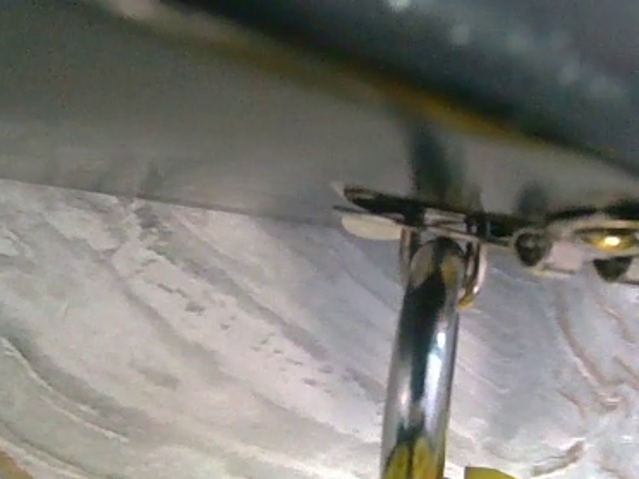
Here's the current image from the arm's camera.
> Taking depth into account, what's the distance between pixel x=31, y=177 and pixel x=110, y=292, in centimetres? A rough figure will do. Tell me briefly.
Taking depth into account, pixel x=31, y=177 and pixel x=110, y=292 are 2 centimetres apart.
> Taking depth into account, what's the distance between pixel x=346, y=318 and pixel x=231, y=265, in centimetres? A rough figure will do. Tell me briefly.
Taking depth into account, pixel x=346, y=318 and pixel x=231, y=265 are 3 centimetres apart.
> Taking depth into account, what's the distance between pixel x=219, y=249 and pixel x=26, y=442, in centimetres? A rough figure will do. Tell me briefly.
Taking depth into account, pixel x=219, y=249 and pixel x=26, y=442 are 4 centimetres apart.
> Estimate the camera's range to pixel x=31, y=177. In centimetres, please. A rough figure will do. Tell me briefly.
The distance between the lens and pixel x=31, y=177 is 9 centimetres.
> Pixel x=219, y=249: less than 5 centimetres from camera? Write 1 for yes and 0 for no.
0
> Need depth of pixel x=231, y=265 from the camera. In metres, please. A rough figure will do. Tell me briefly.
The estimated depth of pixel x=231, y=265 from the camera is 0.12 metres.
